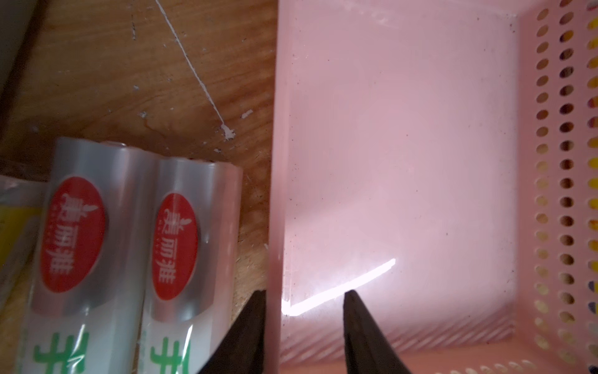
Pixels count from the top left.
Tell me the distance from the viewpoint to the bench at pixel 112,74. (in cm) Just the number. 14.5
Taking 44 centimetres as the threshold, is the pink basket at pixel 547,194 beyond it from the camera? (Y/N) N
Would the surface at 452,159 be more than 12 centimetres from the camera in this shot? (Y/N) Y
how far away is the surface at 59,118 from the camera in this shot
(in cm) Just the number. 13.8
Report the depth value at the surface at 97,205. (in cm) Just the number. 10.5
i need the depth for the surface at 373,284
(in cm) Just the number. 17.5
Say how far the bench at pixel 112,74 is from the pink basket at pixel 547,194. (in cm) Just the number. 35.6
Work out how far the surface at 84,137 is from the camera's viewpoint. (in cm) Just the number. 14.1
